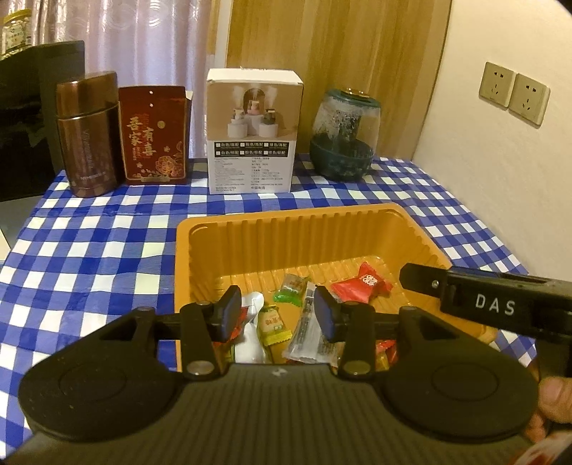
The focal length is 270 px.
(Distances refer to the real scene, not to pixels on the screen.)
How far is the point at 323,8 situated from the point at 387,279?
48.8 centimetres

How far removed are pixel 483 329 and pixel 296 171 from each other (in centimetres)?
41.7

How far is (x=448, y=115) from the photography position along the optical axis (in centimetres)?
52.1

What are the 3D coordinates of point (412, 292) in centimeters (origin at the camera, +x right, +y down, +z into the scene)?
(16.1, 8.1, 28.6)

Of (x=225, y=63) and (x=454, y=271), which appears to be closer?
(x=454, y=271)

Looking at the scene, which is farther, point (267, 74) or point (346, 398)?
point (267, 74)

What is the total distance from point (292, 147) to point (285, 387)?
0.378 metres

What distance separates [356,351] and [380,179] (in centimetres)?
53.0

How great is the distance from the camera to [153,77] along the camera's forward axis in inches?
40.99

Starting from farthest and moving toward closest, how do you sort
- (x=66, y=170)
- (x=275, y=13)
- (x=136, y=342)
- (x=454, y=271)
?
(x=275, y=13) → (x=66, y=170) → (x=454, y=271) → (x=136, y=342)

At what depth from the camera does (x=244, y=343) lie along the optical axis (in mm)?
209

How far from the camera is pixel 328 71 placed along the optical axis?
467mm

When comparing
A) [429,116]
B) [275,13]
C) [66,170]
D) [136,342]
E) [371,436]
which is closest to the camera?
[371,436]

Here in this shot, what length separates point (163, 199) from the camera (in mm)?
389

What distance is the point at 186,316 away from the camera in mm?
87

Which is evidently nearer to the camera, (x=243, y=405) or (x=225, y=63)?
(x=243, y=405)

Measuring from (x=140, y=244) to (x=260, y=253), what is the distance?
158mm

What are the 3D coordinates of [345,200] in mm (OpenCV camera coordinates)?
(116, -44, 450)

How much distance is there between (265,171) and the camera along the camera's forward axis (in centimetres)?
41.5

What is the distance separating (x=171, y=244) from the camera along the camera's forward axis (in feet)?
1.044

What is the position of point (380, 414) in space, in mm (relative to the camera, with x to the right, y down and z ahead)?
(21, 40, 42)

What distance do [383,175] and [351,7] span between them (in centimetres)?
37.5

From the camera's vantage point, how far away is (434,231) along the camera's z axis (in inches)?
16.34
